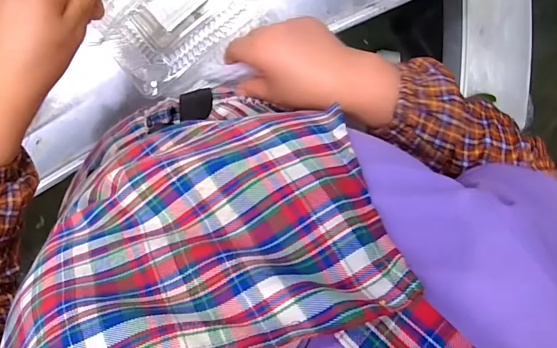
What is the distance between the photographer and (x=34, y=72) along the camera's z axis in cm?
21.3

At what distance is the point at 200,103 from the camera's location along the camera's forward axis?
38.1 cm

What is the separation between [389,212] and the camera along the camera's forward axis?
0.652 ft

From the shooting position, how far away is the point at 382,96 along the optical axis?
1.059 ft

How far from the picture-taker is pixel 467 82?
3.270 ft

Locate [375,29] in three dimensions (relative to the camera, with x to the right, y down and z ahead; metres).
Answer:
(0.304, -0.419, 1.158)

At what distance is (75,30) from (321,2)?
304mm

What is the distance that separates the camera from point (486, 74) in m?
1.042

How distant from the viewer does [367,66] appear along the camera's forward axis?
0.325m

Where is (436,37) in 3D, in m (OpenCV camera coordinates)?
(0.466, -0.382, 1.082)

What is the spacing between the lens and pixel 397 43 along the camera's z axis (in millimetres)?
1147

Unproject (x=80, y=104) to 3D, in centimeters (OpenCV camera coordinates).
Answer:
(-23.3, -8.7, 45.2)

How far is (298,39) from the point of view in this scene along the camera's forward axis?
1.098 feet
